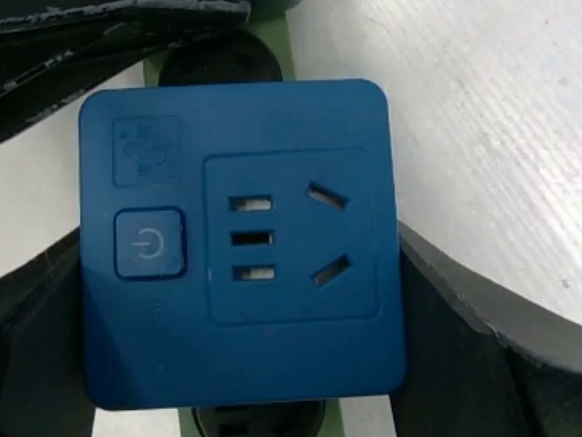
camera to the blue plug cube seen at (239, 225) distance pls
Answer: approx. 11.2 cm
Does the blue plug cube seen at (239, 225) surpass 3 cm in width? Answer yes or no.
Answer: yes
